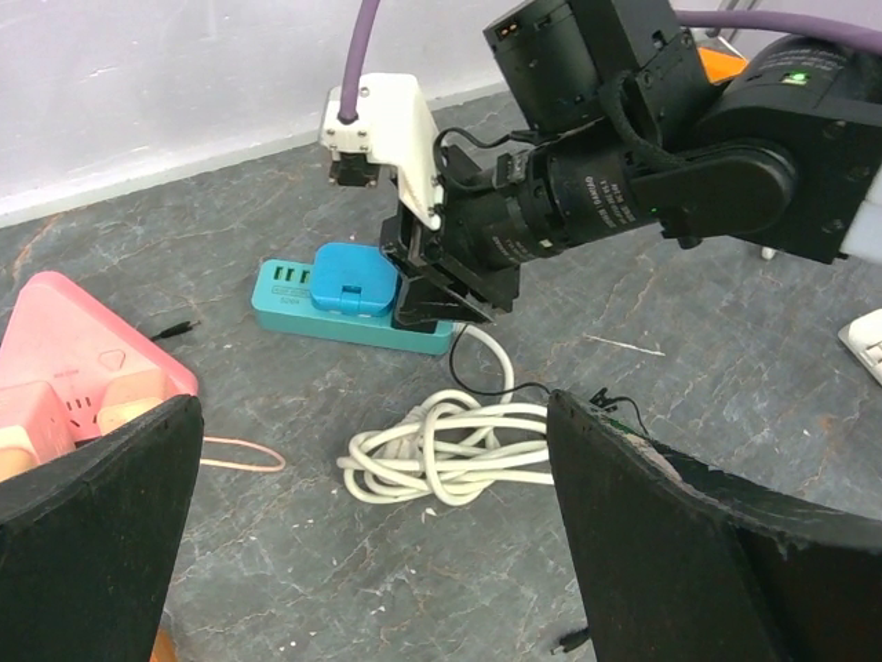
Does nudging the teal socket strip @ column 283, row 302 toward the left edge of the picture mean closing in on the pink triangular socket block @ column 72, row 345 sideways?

yes

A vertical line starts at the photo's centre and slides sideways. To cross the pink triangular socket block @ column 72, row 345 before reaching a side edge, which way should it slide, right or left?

left

